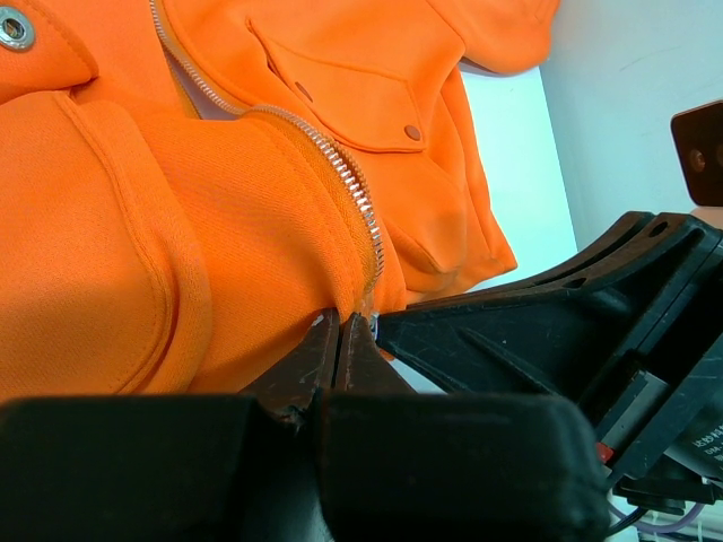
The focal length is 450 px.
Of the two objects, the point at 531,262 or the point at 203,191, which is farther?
the point at 531,262

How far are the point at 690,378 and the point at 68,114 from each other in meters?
0.210

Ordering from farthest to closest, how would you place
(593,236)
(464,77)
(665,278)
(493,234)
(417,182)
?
(593,236) → (464,77) → (493,234) → (417,182) → (665,278)

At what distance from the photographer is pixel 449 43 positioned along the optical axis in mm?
411

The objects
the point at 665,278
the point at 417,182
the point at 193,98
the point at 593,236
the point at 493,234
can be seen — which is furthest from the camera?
the point at 593,236

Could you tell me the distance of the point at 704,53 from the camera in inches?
22.28

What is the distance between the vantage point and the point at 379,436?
32 mm

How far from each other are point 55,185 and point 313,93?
199mm

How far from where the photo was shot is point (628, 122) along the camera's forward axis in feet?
2.080

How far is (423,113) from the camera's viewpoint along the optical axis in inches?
14.79

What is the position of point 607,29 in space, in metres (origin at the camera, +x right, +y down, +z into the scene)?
(0.357, -0.356, 0.637)

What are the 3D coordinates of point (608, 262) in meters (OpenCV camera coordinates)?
(0.090, -0.005, 0.160)

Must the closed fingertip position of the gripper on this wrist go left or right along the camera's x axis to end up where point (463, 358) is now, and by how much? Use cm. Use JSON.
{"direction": "right", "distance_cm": 4.6}

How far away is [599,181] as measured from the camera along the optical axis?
67.2 centimetres

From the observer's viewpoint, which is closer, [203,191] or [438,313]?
[203,191]

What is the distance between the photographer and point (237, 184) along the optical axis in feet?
0.433

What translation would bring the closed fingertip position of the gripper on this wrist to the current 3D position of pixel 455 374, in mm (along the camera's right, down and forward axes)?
(43, 23, 26)

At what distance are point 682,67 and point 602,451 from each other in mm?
648

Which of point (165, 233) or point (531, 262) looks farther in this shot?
point (531, 262)

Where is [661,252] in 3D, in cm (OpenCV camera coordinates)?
(10.1, -0.8, 14.7)

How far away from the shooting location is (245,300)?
135 millimetres

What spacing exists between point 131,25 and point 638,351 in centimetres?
26.0

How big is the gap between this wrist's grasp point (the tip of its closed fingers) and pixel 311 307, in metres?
0.016

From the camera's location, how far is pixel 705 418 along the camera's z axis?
148 mm

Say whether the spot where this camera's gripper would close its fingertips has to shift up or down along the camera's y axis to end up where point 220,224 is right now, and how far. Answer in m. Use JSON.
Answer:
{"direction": "up", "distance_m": 0.032}

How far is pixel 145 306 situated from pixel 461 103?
1.222 ft

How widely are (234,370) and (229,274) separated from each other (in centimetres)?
3.0
